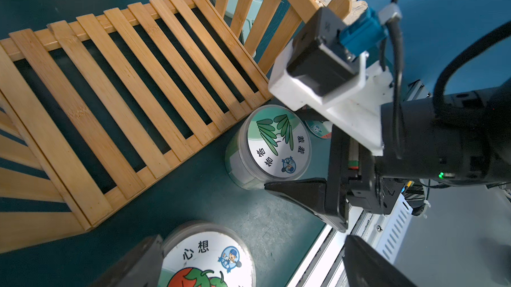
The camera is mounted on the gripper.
1. Robot, how far forward along the gripper's axis is the red-label jar at x=208, y=259 from your fingertips?
2.8cm
2. Is my end effector aligned on the red-label jar at x=208, y=259 inside 5cm?
no
